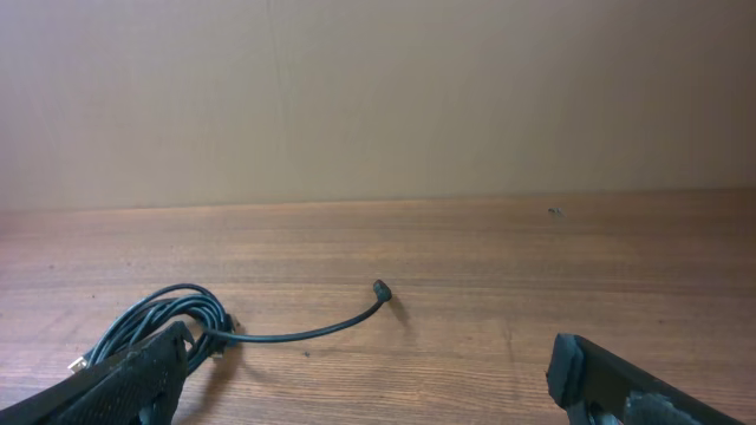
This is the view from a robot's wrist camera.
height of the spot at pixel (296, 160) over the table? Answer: approximately 7.3 cm
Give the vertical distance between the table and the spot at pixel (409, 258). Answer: approximately 0.0 cm
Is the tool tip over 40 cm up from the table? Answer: no
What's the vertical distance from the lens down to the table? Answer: approximately 25.8 cm
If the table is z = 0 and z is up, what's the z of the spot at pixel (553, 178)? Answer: approximately 2.4 cm
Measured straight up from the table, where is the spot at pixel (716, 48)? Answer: approximately 19.6 cm
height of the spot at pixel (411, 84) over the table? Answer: approximately 18.0 cm
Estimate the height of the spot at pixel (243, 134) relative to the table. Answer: approximately 12.3 cm
